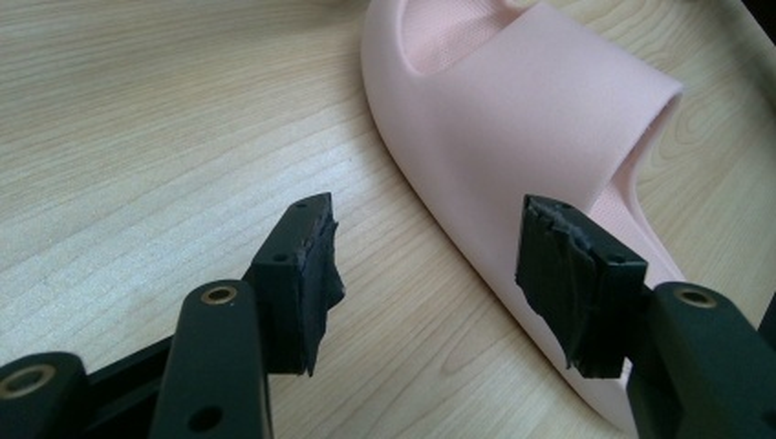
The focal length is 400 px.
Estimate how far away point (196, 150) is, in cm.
15.7
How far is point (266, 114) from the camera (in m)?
0.173
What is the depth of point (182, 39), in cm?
16.9
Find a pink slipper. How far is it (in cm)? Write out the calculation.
Location: (520, 110)
Edges: (461, 250), (670, 81)
Size in the image = √((670 − 461)² + (250 − 81)²) = 269 px
Real size ≈ 10.6 cm
Distance from the camera = focal length × real size ÷ size in the image = 400 × 10.6 ÷ 269 = 15.8 cm
